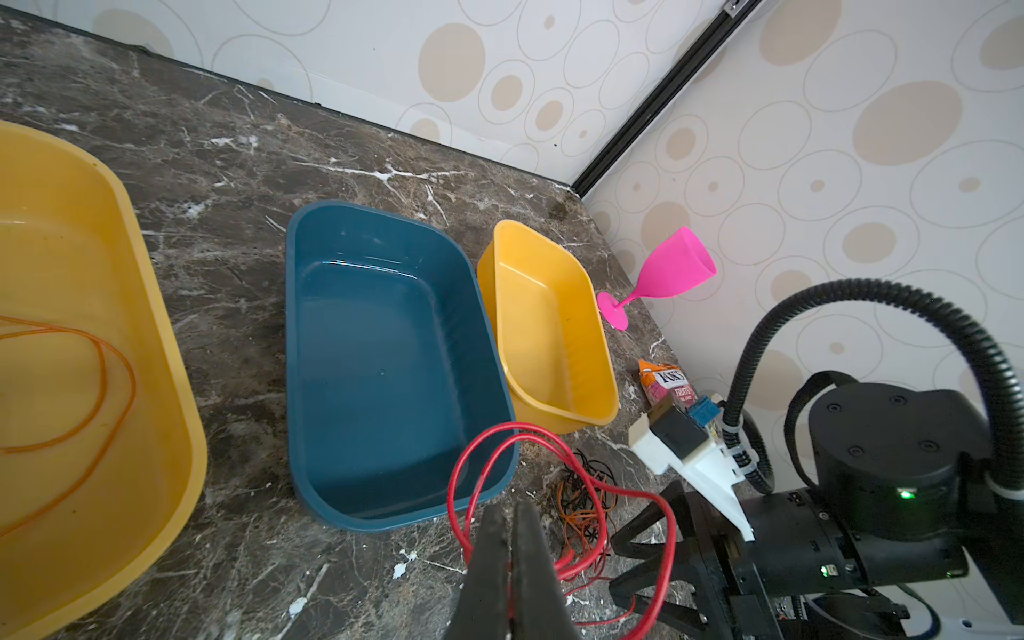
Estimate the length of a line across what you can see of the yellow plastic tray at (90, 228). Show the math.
Physical size ≈ 21.5 cm
Edges: (103, 165), (103, 602)
Size in pixels = 602 − 165 = 437 px
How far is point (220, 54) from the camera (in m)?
0.401
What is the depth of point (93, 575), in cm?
17.4
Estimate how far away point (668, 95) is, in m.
0.715
